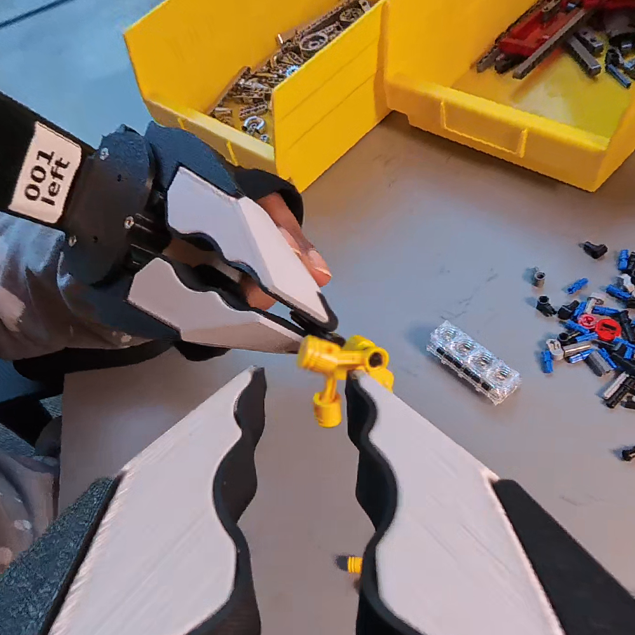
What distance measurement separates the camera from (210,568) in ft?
0.230

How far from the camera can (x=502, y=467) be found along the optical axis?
12.22 inches

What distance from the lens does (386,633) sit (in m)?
0.062

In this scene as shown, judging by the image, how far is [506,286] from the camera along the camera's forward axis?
39.9cm

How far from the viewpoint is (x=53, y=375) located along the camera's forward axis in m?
0.439

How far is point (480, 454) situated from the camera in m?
0.319

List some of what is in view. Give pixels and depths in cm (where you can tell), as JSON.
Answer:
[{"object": "table", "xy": [428, 230], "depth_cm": 45.3}, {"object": "clear brick", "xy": [474, 362]}]
